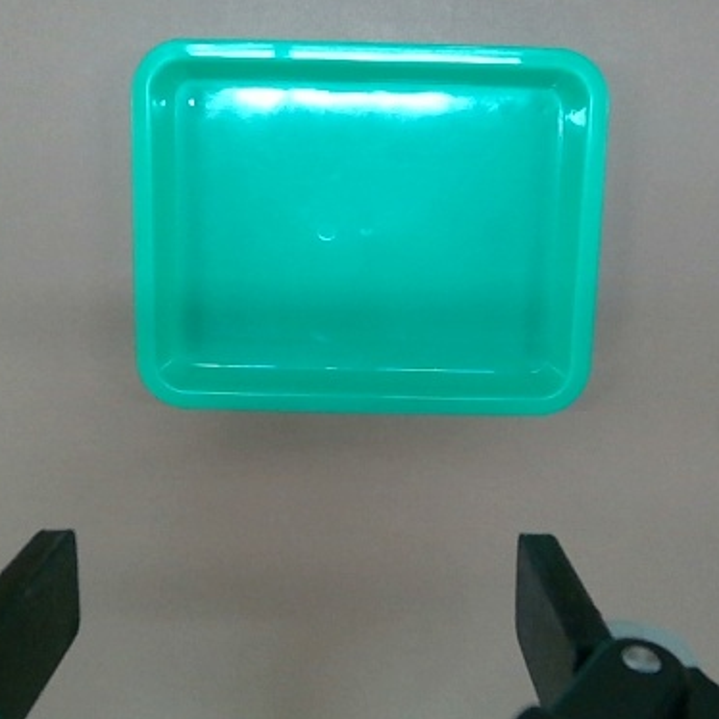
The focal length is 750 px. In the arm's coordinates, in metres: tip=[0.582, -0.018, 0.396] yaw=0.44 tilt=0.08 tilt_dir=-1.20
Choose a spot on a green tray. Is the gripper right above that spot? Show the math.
Green tray: pixel (368, 254)
Spot straight below the gripper: (335, 262)
Error right in the image ≈ 0.024 m
Error up in the image ≈ 0.005 m
Image right, in the arm's axes = (cos(yaw), sin(yaw)) = (cos(0.44), sin(0.44)) = (0.905, 0.426)
Image up, in the arm's axes = (-sin(yaw), cos(yaw)) = (-0.426, 0.905)
Move = error right × image right + error up × image up = 0.024 × (0.905, 0.426) + 0.005 × (-0.426, 0.905) = (0.020, 0.015) m
Target = tip + move = (0.582, -0.018) + (0.020, 0.015) = (0.602, -0.003) m
Length of the move = √(0.020² + 0.015²) = 0.025 m
Lined up (within 0.02 m)? 0.025 ≥ 0.02, so no
